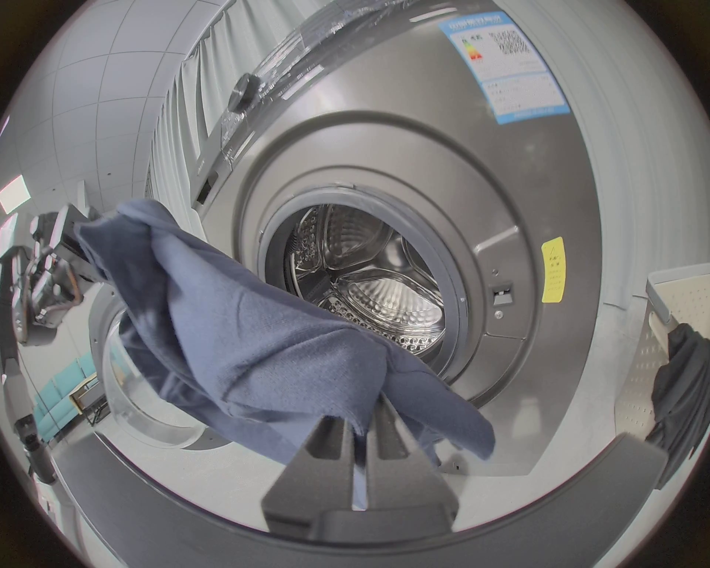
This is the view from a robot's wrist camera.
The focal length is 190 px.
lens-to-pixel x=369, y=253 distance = 52.4 cm.
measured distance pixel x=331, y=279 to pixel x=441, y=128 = 55.0 cm.
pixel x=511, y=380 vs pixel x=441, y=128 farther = Pixel x=511, y=380.
